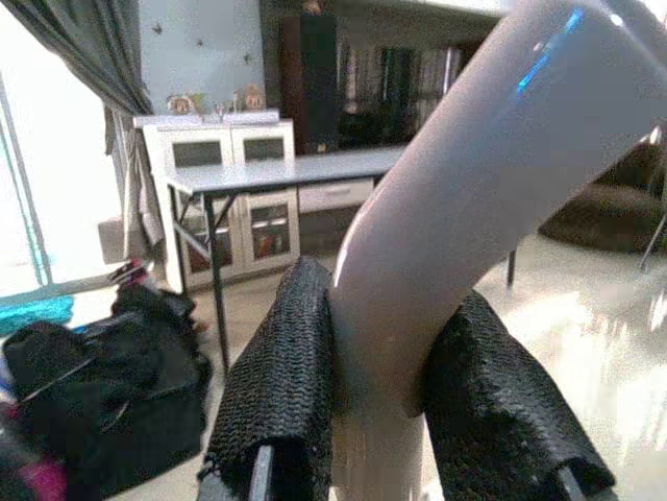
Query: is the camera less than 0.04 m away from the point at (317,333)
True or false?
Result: false
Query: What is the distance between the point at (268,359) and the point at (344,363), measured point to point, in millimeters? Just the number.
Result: 19
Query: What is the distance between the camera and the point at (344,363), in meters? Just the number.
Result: 0.075
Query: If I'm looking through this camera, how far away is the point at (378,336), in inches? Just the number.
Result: 2.8
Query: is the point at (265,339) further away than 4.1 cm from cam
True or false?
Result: true
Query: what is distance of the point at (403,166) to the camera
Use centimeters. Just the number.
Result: 7.0
